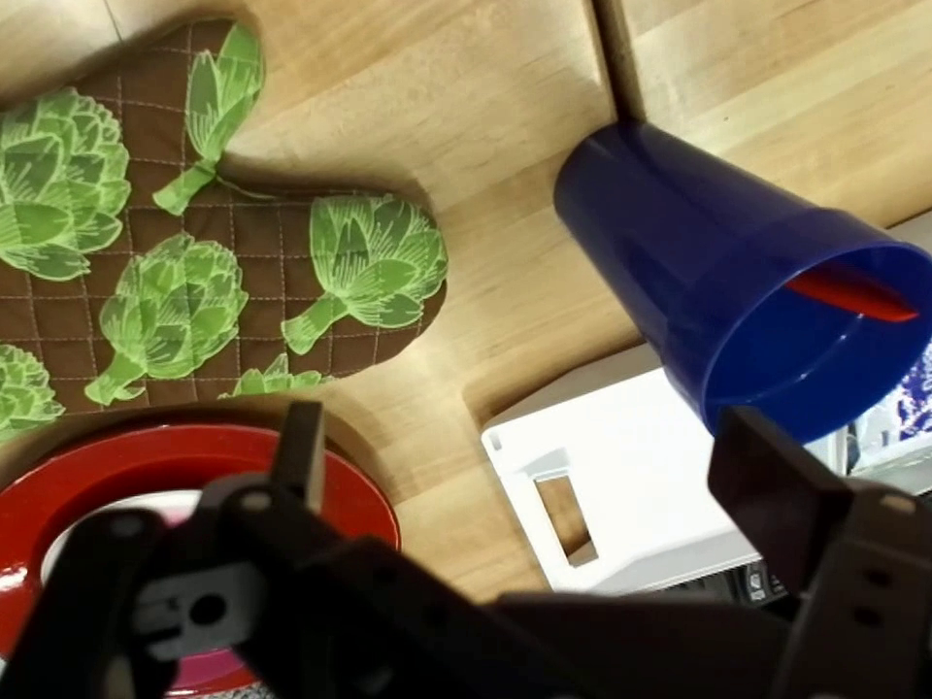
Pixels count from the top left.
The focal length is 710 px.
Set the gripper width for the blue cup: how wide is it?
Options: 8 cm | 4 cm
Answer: 8 cm
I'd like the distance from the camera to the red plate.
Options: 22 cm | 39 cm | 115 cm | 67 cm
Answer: 39 cm
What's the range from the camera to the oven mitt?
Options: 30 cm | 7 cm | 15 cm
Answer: 30 cm
